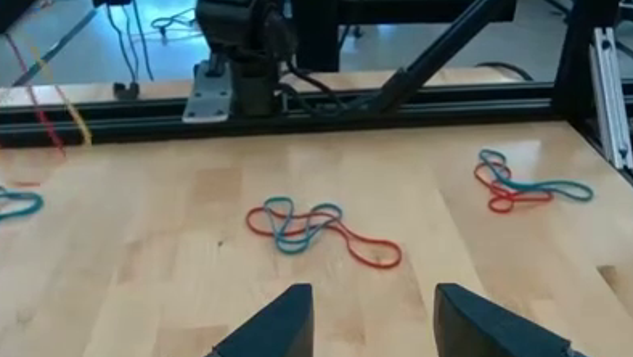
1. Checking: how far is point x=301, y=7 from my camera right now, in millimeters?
886 millimetres
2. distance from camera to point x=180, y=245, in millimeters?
433 millimetres
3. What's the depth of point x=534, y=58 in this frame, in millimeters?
2756 millimetres
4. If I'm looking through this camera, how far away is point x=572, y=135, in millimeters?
575 millimetres
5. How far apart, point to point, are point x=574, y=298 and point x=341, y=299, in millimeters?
169 millimetres
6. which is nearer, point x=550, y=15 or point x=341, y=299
point x=341, y=299
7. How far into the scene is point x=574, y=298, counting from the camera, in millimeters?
366 millimetres
